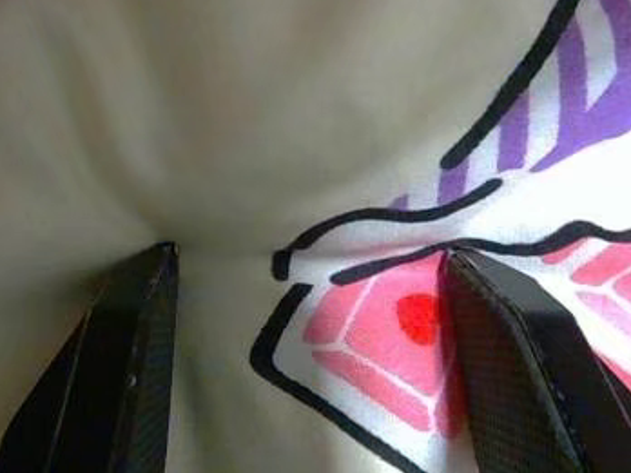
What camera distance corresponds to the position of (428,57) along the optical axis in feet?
0.320

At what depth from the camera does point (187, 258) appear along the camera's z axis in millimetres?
105

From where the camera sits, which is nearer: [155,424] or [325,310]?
[155,424]

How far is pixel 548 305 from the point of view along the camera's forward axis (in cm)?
9.4

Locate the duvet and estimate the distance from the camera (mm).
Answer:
(617, 164), 112 mm

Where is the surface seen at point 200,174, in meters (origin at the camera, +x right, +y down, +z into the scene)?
(-0.016, -0.008, 0.098)

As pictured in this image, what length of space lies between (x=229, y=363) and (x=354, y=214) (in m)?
0.028

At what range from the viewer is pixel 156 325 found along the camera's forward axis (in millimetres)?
90

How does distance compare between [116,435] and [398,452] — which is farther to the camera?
[398,452]

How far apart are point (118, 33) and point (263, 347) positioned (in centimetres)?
4.8

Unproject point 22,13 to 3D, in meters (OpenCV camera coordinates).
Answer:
(-0.036, -0.027, 0.084)

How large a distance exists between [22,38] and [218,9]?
0.080 ft

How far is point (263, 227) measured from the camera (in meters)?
0.105

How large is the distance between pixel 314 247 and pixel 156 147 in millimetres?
28

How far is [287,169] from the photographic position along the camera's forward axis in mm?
99

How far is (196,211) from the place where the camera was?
10.1cm

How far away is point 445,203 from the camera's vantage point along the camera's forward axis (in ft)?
0.358
